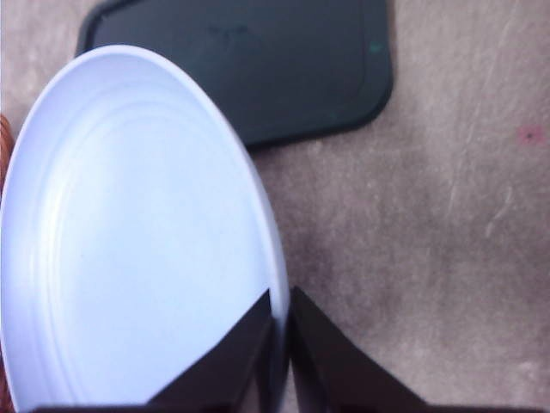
does the point at (345, 68) sit closer to the lens than the point at (499, 95) does
(yes/no) -> no
does the point at (1, 153) sit closer to the lens than the point at (468, 196) does
(yes/no) -> no
What's the distance from my viewpoint to the point at (424, 328)? [centimetres] Number only. -> 17.1
